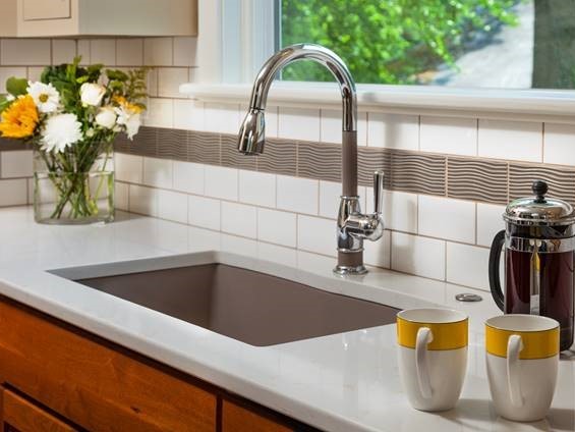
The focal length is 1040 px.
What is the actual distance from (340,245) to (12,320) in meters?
0.65

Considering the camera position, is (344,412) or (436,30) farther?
(436,30)

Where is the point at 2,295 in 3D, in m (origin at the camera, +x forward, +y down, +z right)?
(2.05, 0.16, -0.56)

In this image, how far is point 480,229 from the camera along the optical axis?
1.92 metres

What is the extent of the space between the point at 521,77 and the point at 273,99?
6.65 ft

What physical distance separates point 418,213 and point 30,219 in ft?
3.98

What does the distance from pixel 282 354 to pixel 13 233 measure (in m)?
1.27

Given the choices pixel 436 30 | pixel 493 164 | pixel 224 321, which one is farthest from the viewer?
pixel 436 30

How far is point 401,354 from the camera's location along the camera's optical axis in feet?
4.04

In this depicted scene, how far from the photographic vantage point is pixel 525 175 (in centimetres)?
182

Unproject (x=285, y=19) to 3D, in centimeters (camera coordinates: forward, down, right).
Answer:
(266, -50, -1)

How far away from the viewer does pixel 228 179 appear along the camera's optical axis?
8.49 feet

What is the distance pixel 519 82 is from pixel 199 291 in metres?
2.15

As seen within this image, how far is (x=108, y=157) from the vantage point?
2744mm

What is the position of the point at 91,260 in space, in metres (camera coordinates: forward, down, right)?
(2.19, 0.09, -0.41)

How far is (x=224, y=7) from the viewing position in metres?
2.56

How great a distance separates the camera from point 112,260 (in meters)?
2.20

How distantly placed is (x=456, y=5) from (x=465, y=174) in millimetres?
2942

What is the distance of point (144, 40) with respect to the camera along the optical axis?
2871 millimetres

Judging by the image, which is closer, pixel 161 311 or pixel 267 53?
pixel 161 311

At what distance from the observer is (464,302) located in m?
1.82

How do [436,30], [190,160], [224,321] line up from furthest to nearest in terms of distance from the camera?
[436,30] > [190,160] > [224,321]

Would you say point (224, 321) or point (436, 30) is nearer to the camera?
point (224, 321)
